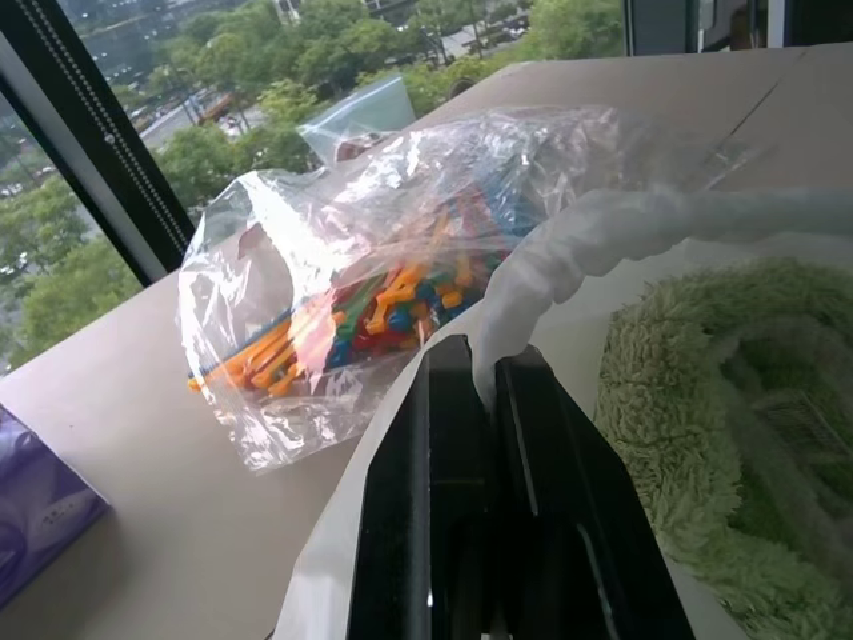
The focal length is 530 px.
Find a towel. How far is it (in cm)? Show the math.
Pixel: (720, 402)
Edges: (723, 270), (723, 606)
Apparent size = 606 − 270 = 336 px
Real size ≈ 6.2 cm
Depth = focal length × real size / apparent size = 530 × 6.2 / 336 = 9.8 cm
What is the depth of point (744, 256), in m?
0.106
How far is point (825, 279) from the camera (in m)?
0.104
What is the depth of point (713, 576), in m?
0.092
